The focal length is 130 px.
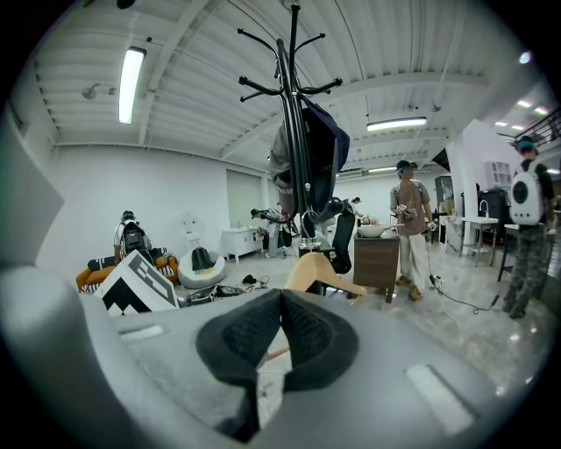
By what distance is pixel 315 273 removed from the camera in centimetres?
20.7

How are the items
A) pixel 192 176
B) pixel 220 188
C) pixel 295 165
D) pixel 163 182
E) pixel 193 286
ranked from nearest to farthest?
pixel 295 165
pixel 193 286
pixel 163 182
pixel 192 176
pixel 220 188

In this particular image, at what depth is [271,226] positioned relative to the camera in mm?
3470

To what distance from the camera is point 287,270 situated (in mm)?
2577

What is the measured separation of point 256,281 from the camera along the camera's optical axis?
2.12 m

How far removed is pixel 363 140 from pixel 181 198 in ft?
15.70

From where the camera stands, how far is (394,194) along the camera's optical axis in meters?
1.50

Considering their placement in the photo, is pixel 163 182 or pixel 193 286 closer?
pixel 193 286

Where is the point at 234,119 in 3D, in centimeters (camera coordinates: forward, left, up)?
(210.8, 90.6, 202.4)

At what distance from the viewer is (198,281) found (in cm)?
191.4

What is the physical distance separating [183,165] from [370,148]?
17.103 feet

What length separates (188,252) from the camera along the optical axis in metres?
2.42

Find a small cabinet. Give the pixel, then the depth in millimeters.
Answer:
(376, 259), 1226 millimeters

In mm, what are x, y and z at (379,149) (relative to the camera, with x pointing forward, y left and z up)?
(3304, -3084, 2352)

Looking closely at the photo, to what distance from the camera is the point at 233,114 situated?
195.8 centimetres

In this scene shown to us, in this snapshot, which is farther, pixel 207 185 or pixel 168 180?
pixel 207 185

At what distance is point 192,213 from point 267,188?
2.66 m

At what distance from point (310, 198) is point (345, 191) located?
17.194 feet

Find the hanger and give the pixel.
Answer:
(322,272)
